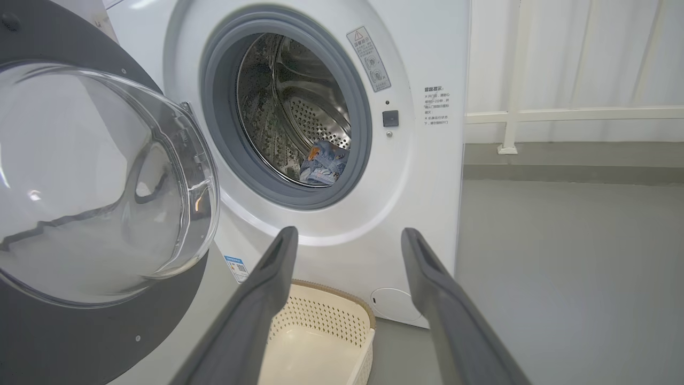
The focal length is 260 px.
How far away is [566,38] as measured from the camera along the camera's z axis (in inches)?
34.52

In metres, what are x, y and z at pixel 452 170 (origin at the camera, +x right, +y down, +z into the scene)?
(0.152, -0.059, 0.350)

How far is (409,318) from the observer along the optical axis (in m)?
0.554

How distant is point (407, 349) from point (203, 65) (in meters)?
0.656

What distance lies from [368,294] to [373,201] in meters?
0.225

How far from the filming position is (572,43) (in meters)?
0.877

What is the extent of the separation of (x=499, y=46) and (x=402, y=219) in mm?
998

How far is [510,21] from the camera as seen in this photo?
92.2 centimetres

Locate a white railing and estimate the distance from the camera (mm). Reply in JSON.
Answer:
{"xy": [513, 114], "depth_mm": 1037}

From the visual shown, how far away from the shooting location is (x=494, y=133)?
45.00 inches

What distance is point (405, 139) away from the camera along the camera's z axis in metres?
0.369

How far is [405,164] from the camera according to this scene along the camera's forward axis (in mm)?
387

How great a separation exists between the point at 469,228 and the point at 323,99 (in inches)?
23.63

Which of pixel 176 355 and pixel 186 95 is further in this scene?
pixel 176 355

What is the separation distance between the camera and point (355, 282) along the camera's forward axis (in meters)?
0.553

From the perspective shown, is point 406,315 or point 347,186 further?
point 406,315

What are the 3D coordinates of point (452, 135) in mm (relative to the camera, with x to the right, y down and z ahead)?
(143, -99, 326)

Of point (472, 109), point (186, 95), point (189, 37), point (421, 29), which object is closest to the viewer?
point (421, 29)
